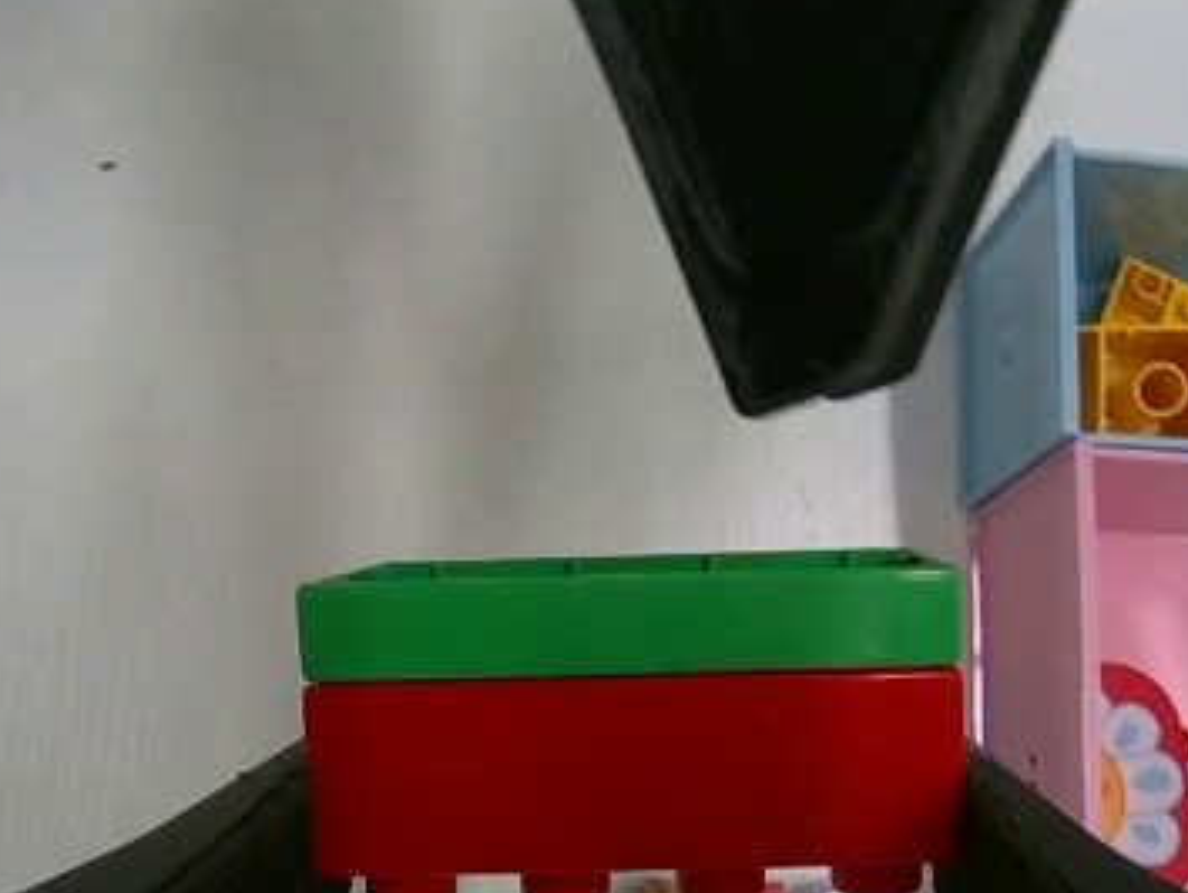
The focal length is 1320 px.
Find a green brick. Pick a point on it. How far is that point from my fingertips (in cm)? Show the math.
Where the fingertips would meet: at (643, 767), depth ≈ 14.9 cm
Green brick: at (760, 609), depth ≈ 12.4 cm
Ahead = object depth - fingertip depth = 12.4 - 14.9 = -2.5 cm
Right of the fingertips ≈ 1.2 cm
Down from the fingertips ≈ -1.8 cm
Distance = √(ahead² + right² + down²) = √((-2.5)² + 1.2² + (-1.8)²) = 3.3 cm
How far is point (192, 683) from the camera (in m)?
0.34
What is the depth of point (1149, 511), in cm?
35.3
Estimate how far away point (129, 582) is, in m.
0.34
